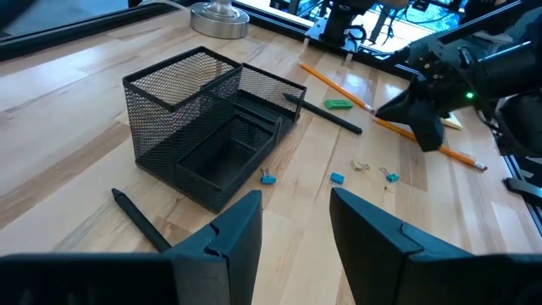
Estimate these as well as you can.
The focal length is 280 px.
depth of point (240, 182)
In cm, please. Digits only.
27.7
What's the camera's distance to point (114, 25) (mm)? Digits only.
503
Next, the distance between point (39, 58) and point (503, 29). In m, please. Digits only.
0.813
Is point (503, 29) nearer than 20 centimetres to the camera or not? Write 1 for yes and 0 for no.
0
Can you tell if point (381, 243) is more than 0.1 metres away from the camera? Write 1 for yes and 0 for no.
0
